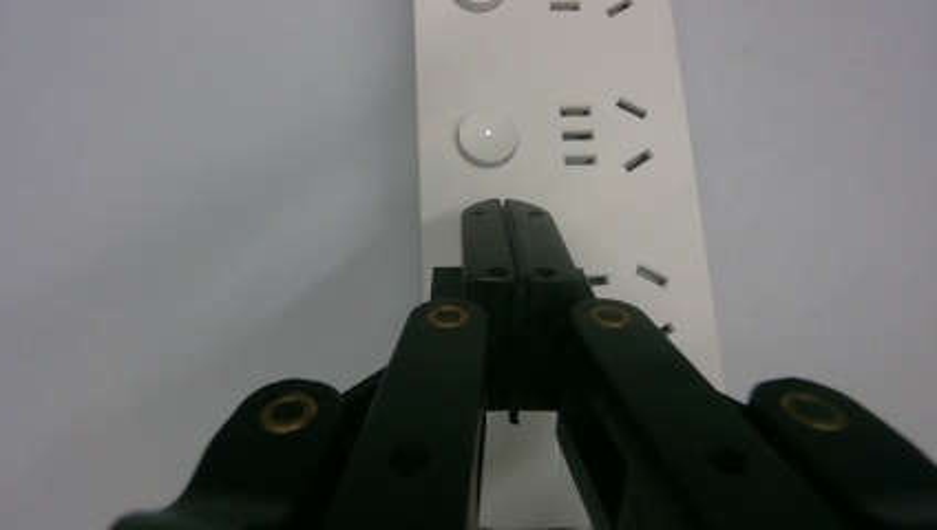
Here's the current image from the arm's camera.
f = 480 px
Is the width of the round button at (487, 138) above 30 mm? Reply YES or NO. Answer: NO
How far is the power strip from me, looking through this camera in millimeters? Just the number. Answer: 119
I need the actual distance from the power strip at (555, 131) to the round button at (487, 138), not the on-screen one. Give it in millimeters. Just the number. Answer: 18
